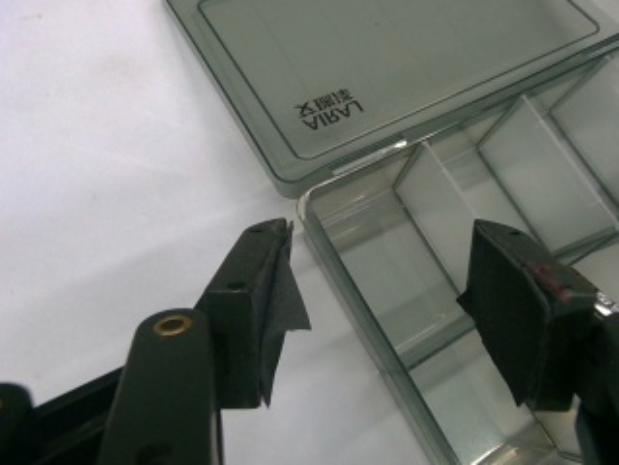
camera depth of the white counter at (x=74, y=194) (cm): 17.6
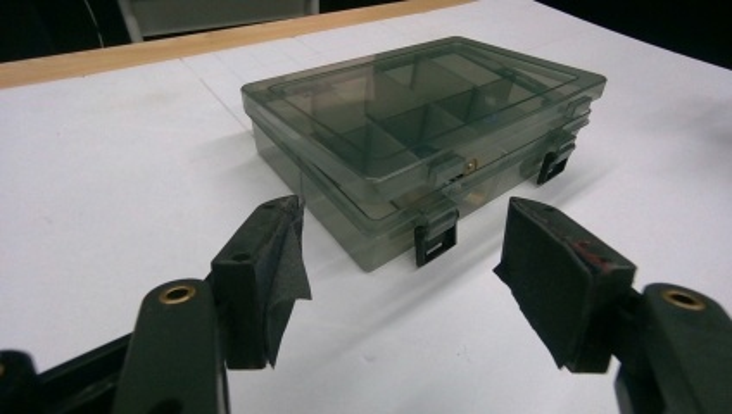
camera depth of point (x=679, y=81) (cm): 41.8
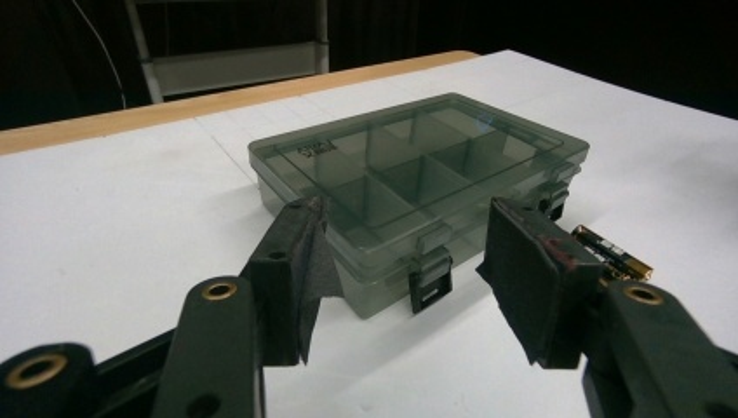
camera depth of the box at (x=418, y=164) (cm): 25.9
